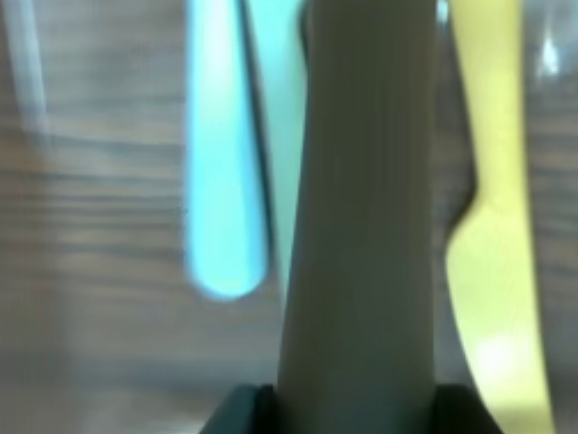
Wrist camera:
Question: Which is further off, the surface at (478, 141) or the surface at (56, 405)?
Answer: Between the surface at (478, 141) and the surface at (56, 405), the greater distance from the camera belongs to the surface at (56, 405).

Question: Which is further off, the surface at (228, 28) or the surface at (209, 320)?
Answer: Between the surface at (228, 28) and the surface at (209, 320), the greater distance from the camera belongs to the surface at (209, 320).

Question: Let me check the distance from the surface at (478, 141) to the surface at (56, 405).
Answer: The straight-line distance between the surface at (478, 141) and the surface at (56, 405) is 15.2 centimetres.

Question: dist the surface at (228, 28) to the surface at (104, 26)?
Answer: Taking depth into account, the surface at (228, 28) and the surface at (104, 26) are 3.8 centimetres apart.

